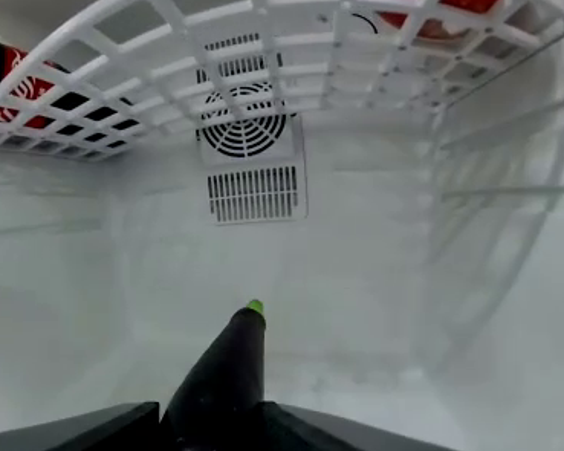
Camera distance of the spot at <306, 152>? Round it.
23 cm
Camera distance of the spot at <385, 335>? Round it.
22 cm
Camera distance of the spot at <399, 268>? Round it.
22 cm
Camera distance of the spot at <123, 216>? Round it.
23 cm
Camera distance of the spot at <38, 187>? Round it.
14 cm
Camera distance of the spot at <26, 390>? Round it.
8 cm
